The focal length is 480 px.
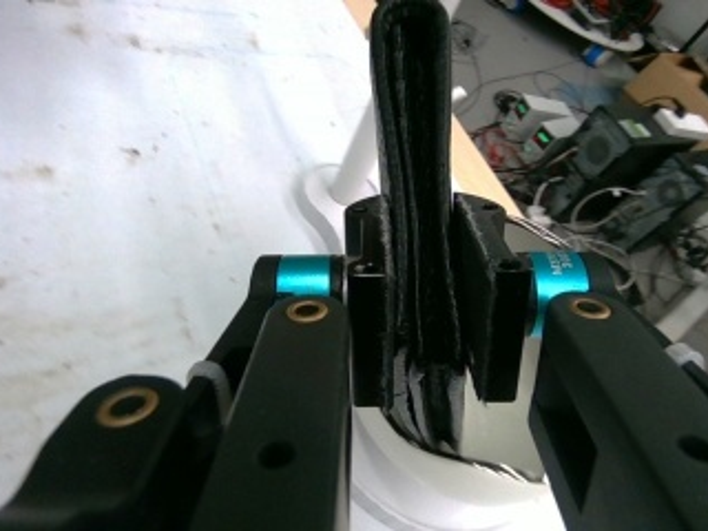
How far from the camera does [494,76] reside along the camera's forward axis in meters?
2.074

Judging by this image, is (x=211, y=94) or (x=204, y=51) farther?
(x=204, y=51)

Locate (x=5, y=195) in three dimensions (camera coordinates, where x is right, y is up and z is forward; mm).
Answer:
(-190, 38, 272)

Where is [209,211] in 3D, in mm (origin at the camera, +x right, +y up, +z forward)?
(-91, 34, 310)

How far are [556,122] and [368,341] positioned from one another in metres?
1.768

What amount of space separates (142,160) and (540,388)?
305mm

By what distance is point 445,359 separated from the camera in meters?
0.101

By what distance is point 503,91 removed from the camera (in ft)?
6.528

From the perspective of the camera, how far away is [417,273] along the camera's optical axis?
0.098 metres

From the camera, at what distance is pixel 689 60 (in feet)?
7.487

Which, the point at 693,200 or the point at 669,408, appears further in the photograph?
the point at 693,200

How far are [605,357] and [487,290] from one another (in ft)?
0.083

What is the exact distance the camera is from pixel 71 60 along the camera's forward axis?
347 millimetres

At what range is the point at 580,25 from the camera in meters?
2.477

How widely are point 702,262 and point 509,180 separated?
0.765 meters

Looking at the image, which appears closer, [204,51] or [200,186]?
[200,186]

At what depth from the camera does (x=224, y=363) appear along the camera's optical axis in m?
0.075

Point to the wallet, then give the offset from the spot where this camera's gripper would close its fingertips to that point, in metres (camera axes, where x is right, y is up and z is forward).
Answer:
(417, 167), offset (-0.003, 0.026, -0.017)
